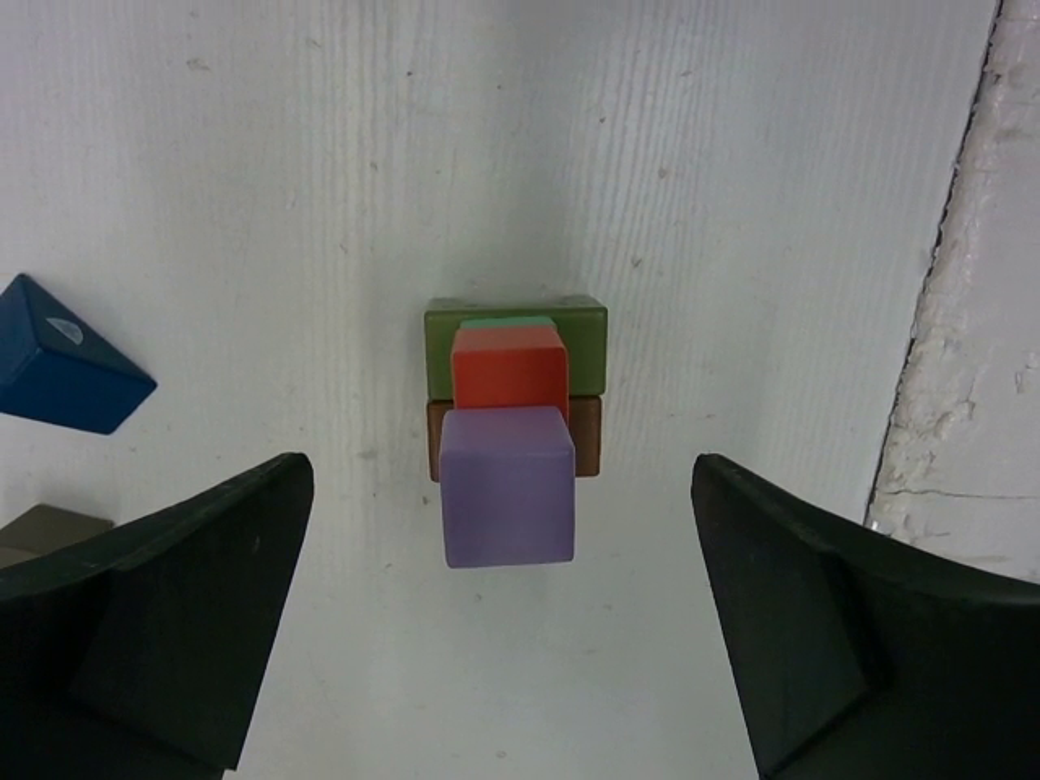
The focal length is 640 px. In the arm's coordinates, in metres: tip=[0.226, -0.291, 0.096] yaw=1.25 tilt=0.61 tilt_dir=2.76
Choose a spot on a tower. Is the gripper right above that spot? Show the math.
Tower: at (507, 485)
Spot straight below the gripper: (495, 499)
Offset right in the image ≈ 0.003 m
Offset up in the image ≈ 0.004 m
Image right, in the arm's axes = (cos(yaw), sin(yaw)) = (cos(1.25), sin(1.25)) = (0.315, 0.949)
Image up, in the arm's axes = (-sin(yaw), cos(yaw)) = (-0.949, 0.315)
Move = offset right × image right + offset up × image up = 0.003 × (0.315, 0.949) + 0.004 × (-0.949, 0.315) = (-0.003, 0.004) m
New position = tip + move = (0.226, -0.291) + (-0.003, 0.004) = (0.223, -0.287) m
Distance to move = √((-0.003)² + 0.004²) = 0.005 m
Lined up (within 0.02 m)? 0.005 < 0.02, so yes
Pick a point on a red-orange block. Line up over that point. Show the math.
Red-orange block: at (509, 371)
Spot straight below the gripper: (495, 499)
Offset right in the image ≈ 0.004 m
Offset up in the image ≈ 0.027 m
Image right, in the arm's axes = (cos(yaw), sin(yaw)) = (cos(1.25), sin(1.25)) = (0.315, 0.949)
Image up, in the arm's axes = (-sin(yaw), cos(yaw)) = (-0.949, 0.315)
Move = offset right × image right + offset up × image up = 0.004 × (0.315, 0.949) + 0.027 × (-0.949, 0.315) = (-0.024, 0.012) m
New position = tip + move = (0.226, -0.291) + (-0.024, 0.012) = (0.202, -0.279) m
Distance to move = √((-0.024)² + 0.012²) = 0.027 m
Lined up before the move (within 0.02 m)? 0.027 ≥ 0.02, so no
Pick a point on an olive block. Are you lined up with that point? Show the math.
Olive block: at (46, 527)
Spot straight below the gripper: (495, 499)
Offset right in the image ≈ -0.164 m
Offset up in the image ≈ -0.044 m
Image right, in the arm's axes = (cos(yaw), sin(yaw)) = (cos(1.25), sin(1.25)) = (0.315, 0.949)
Image up, in the arm's axes = (-sin(yaw), cos(yaw)) = (-0.949, 0.315)
Move = offset right × image right + offset up × image up = -0.164 × (0.315, 0.949) + (-0.044) × (-0.949, 0.315) = (-0.010, -0.169) m
New position = tip + move = (0.226, -0.291) + (-0.010, -0.169) = (0.216, -0.460) m
Distance to move = √((-0.010)² + (-0.169)²) = 0.169 m
Lined up (within 0.02 m)? 0.169 ≥ 0.02, so no
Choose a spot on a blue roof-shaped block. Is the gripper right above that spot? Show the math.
Blue roof-shaped block: at (65, 377)
Spot straight below the gripper: (495, 499)
Offset right in the image ≈ -0.142 m
Offset up in the image ≈ 0.014 m
Image right, in the arm's axes = (cos(yaw), sin(yaw)) = (cos(1.25), sin(1.25)) = (0.315, 0.949)
Image up, in the arm's axes = (-sin(yaw), cos(yaw)) = (-0.949, 0.315)
Move = offset right × image right + offset up × image up = -0.142 × (0.315, 0.949) + 0.014 × (-0.949, 0.315) = (-0.058, -0.130) m
New position = tip + move = (0.226, -0.291) + (-0.058, -0.130) = (0.168, -0.421) m
Distance to move = √((-0.058)² + (-0.130)²) = 0.142 m
Lined up (within 0.02 m)? 0.142 ≥ 0.02, so no
